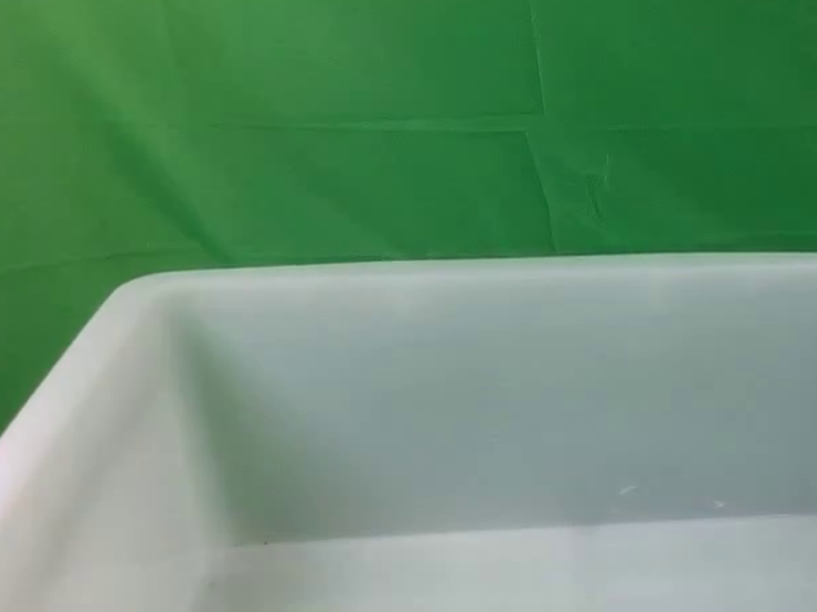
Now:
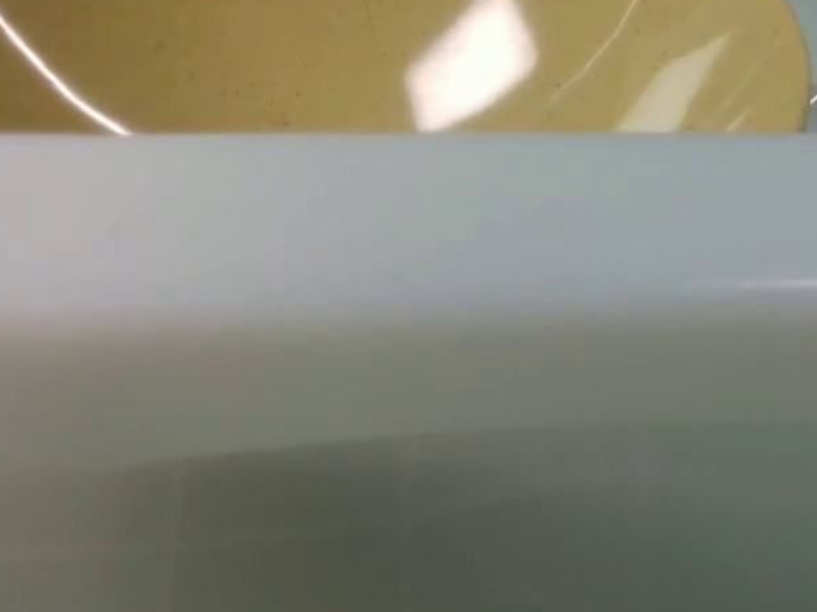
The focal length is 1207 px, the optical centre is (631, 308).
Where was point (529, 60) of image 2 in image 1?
out of view
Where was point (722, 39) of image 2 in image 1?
out of view
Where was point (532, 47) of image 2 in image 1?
out of view
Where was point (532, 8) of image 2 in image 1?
out of view
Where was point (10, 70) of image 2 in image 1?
out of view
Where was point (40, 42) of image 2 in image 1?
out of view
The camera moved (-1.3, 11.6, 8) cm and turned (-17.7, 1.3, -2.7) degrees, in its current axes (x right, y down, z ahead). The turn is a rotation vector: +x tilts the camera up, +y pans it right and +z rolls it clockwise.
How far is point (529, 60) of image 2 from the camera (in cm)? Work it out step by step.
In image 1: out of view, so can't triangulate
Estimated depth: about 33.6 cm
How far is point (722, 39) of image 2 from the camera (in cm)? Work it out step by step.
In image 1: out of view, so can't triangulate
Estimated depth: about 29.1 cm
